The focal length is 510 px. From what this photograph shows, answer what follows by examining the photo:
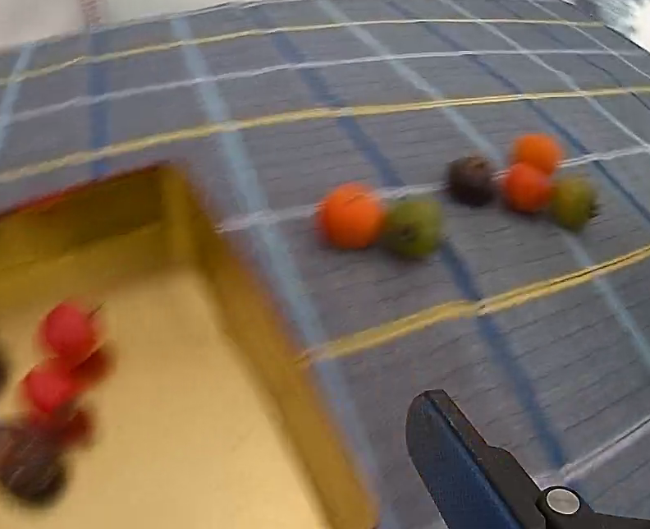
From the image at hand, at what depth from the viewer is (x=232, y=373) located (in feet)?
0.801

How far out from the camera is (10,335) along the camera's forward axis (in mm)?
241

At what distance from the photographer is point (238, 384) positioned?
0.240 meters

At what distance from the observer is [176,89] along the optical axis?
0.444m

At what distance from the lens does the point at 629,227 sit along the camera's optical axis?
0.350 m

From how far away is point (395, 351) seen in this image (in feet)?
0.855

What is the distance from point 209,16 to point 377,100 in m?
0.303

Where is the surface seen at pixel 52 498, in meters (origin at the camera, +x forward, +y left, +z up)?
(0.186, 0.116, -0.109)

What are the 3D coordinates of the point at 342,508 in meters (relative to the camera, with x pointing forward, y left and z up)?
(0.191, -0.012, -0.099)

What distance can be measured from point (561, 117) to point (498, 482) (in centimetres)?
46.8

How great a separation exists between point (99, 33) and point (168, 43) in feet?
0.391

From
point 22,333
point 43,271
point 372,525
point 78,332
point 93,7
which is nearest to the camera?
point 372,525

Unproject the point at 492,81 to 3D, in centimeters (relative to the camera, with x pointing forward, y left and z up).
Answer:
(49.5, -18.8, 18.7)

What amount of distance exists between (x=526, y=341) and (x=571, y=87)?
0.384 m

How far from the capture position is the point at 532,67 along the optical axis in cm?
53.6

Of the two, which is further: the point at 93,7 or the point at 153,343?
the point at 93,7

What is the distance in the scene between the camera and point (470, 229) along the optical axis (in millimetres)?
331

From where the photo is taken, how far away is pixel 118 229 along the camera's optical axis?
0.292 m

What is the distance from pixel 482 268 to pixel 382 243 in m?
0.067

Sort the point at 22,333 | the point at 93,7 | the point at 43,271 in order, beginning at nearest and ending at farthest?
the point at 22,333 < the point at 43,271 < the point at 93,7

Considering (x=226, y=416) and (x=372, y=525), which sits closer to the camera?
(x=372, y=525)

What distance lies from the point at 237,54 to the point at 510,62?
32.0cm

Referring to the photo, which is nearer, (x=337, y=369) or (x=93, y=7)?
(x=337, y=369)
